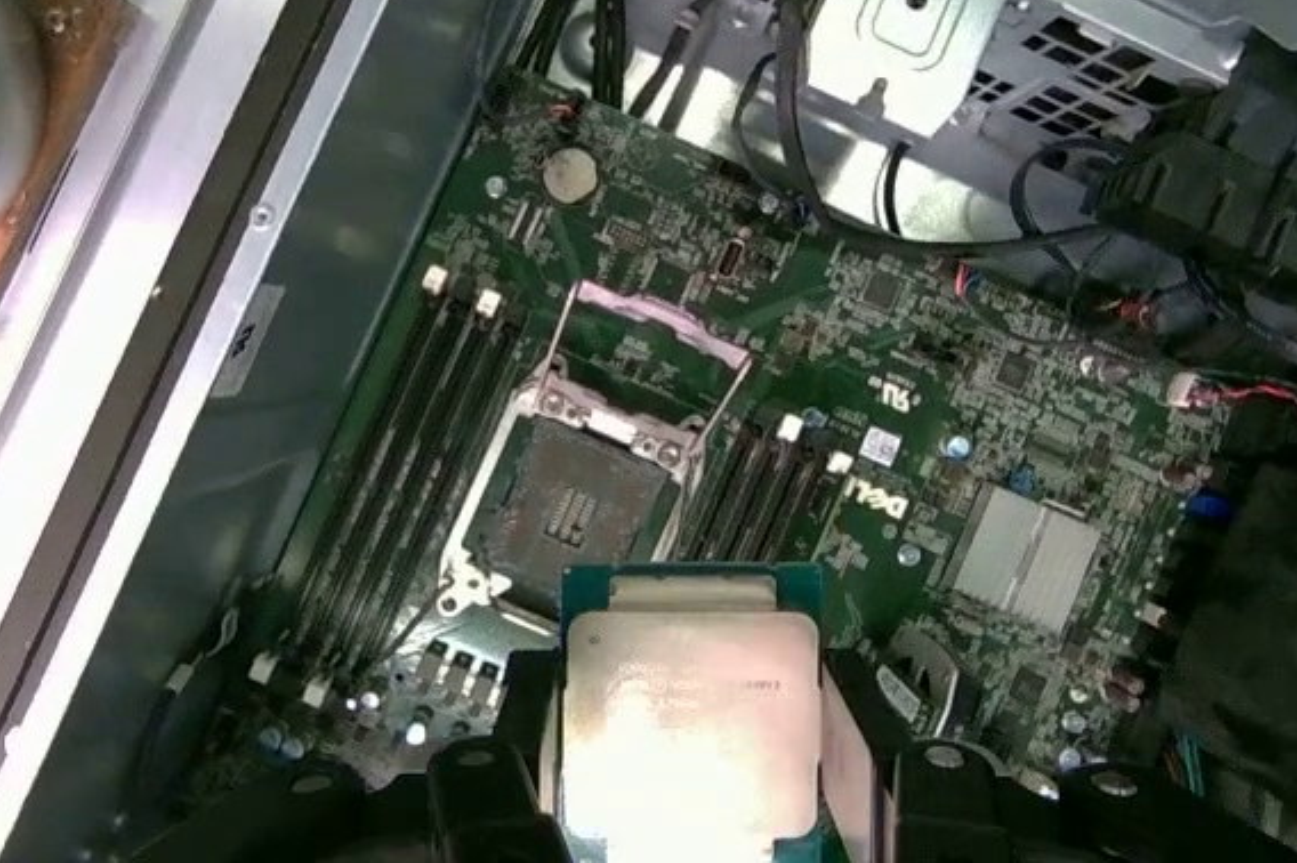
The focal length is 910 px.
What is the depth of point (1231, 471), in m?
0.329
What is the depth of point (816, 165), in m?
0.352
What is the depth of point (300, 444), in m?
0.301
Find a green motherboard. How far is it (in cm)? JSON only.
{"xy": [793, 389], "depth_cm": 33.5}
